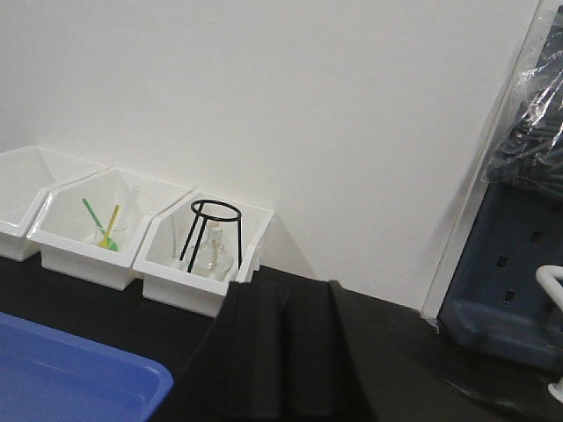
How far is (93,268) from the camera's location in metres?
0.638

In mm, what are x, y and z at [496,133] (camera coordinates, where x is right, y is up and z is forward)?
(352, 106, 706)

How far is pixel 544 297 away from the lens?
2.454ft

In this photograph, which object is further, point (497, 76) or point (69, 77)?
point (69, 77)

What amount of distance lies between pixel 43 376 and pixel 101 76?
52.6 centimetres

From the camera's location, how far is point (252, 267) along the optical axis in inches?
27.15

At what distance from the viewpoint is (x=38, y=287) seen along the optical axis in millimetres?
612

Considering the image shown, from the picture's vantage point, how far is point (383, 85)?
2.376 ft

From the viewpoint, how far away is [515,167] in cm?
63.3

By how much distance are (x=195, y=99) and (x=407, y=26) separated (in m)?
0.375

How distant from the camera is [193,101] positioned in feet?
2.540

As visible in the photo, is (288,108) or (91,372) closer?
(91,372)

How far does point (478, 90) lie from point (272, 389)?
742 mm

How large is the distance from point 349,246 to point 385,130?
222 mm

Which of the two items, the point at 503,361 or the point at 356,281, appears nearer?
the point at 503,361

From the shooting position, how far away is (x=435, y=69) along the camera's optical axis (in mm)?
708

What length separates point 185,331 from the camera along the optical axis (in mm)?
591

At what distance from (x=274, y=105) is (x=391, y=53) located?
21.1 cm

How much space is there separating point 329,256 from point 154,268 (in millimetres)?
342

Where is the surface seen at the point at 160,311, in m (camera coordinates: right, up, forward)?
(-0.169, -0.162, 0.622)

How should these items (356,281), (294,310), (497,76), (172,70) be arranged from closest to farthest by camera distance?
(294,310) → (497,76) → (172,70) → (356,281)

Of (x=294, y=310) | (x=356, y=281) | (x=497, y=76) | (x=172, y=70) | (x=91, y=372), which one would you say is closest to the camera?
(x=294, y=310)

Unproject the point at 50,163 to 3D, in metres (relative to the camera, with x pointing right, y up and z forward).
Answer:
(-0.434, 0.067, 0.832)
